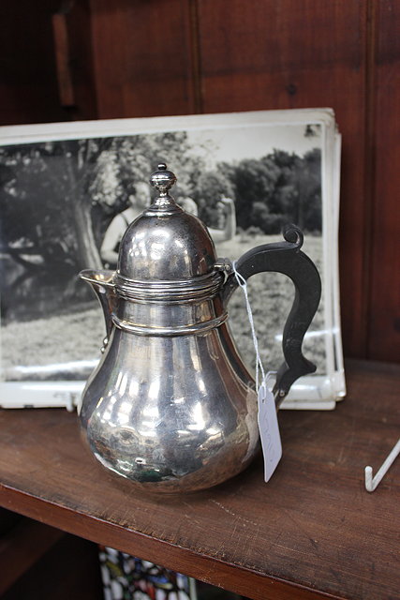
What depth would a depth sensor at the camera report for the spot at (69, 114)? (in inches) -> 29.9 inches
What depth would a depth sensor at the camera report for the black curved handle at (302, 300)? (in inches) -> 22.1 inches
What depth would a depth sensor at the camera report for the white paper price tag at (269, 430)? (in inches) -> 21.6 inches
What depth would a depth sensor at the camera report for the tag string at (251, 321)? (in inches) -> 21.2 inches
